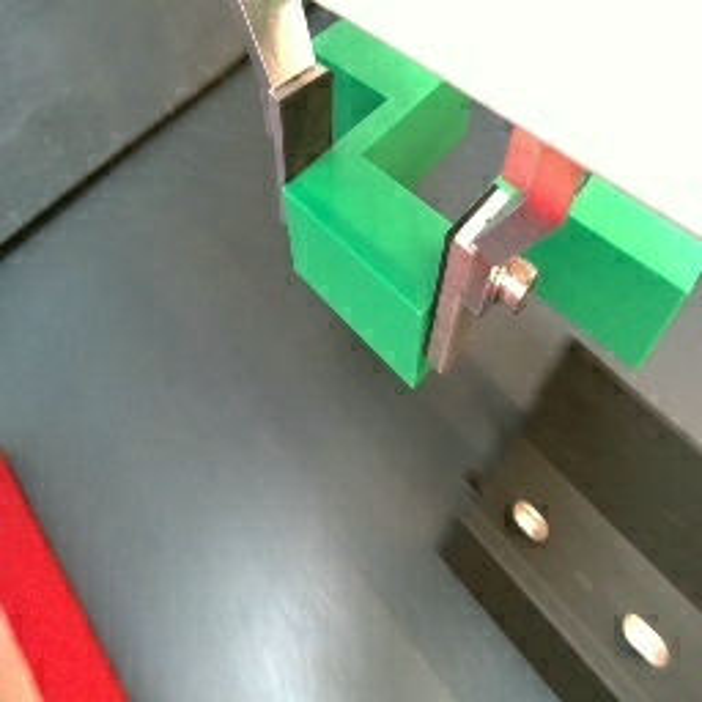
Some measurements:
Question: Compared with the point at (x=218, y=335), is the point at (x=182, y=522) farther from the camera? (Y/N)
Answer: N

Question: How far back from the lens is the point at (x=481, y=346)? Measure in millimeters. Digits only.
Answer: 228

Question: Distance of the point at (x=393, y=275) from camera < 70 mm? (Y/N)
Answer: N

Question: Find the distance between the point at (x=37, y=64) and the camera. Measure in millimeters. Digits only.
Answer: 255

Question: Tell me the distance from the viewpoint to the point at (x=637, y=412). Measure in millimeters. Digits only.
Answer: 173

